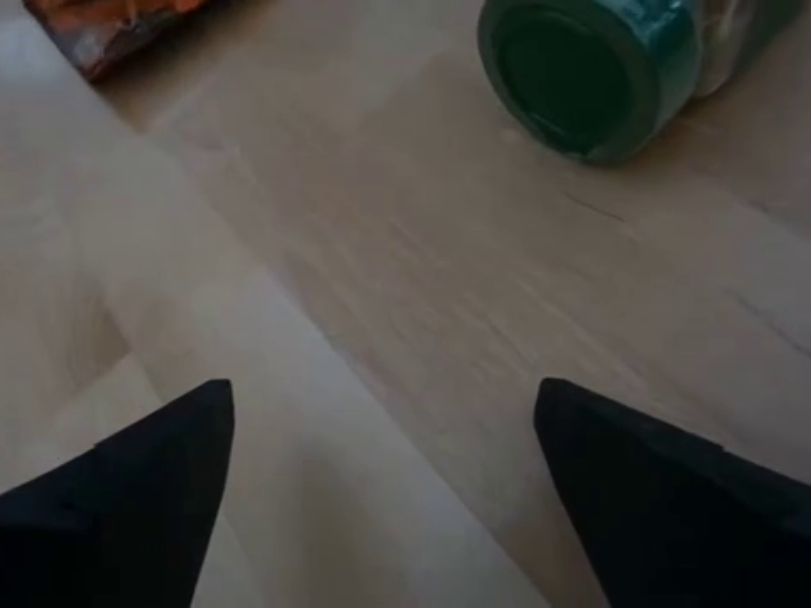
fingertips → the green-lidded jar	7.8 cm
